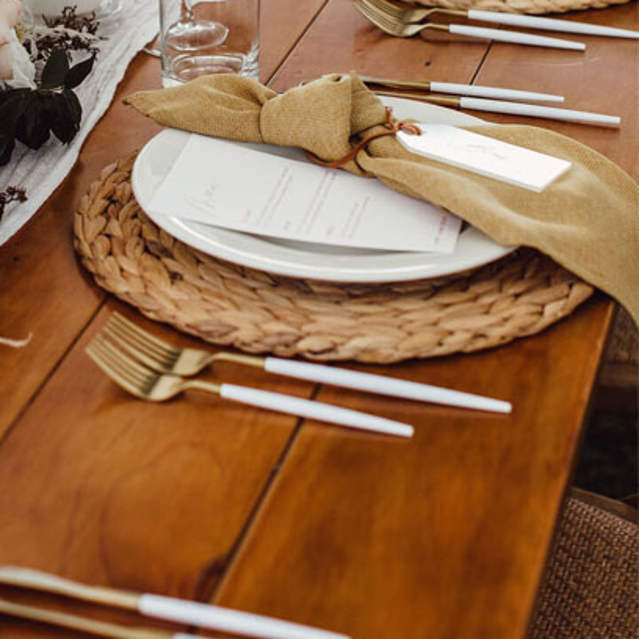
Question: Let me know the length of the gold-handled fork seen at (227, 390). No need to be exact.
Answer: 0.2 m

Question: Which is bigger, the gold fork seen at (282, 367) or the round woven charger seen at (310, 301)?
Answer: The round woven charger

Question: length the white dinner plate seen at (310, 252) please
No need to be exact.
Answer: 0.2 m

